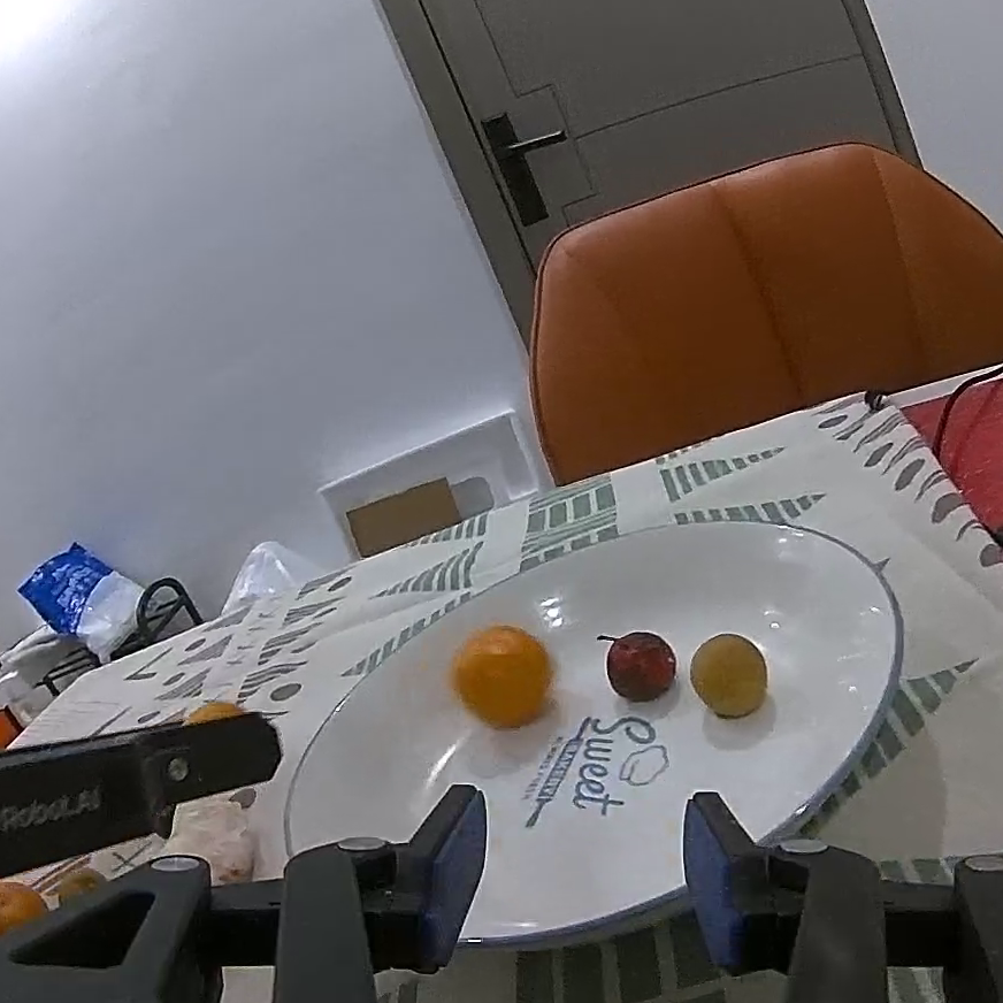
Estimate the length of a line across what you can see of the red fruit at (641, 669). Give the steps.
Actual size ≈ 2.5 cm
Endpoints: (641, 632), (641, 702)
Size in the image = 702 - 632 = 70 px
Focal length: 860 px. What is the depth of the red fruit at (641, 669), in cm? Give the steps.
Depth = focal length · actual size / size in the image = 860 · 2.5 / 70 = 30.7 cm
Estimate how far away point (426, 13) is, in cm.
139.7
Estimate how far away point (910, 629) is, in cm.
28.5
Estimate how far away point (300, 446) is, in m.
1.821
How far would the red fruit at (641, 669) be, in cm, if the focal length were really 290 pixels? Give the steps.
Depth = focal length · actual size / size in the image = 290 · 2.5 / 70 = 10.4 cm
